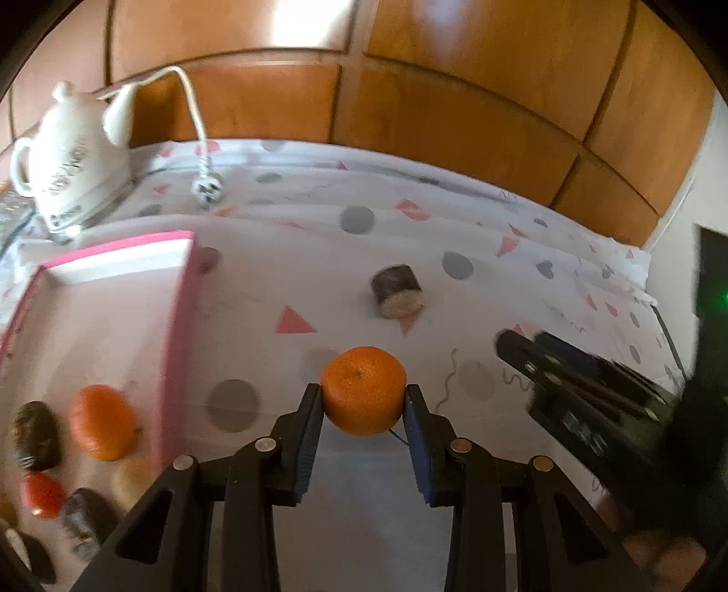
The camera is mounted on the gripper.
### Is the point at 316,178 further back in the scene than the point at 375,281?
yes

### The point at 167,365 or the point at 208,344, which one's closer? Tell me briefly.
The point at 167,365 is nearer.

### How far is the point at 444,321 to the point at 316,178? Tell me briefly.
Somewhere around 218 millimeters.

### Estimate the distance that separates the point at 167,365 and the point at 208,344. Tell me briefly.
approx 42 millimeters

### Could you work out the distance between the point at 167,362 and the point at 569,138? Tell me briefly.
I'd say 548 millimeters.

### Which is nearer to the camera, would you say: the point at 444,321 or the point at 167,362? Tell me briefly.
That's the point at 167,362.

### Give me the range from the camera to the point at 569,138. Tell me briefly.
I'd say 280 millimeters.

